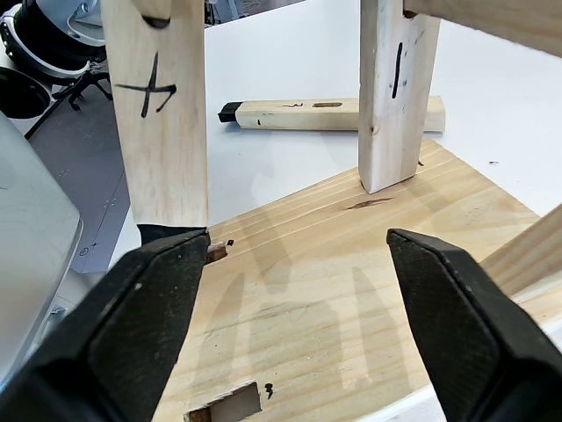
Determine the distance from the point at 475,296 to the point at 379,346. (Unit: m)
0.074m.

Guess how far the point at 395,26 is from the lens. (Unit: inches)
5.3in.

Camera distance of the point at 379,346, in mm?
120mm.

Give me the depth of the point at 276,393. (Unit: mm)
119mm.

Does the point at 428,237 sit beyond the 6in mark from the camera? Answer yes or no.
No.

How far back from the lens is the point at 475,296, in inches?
2.3in.

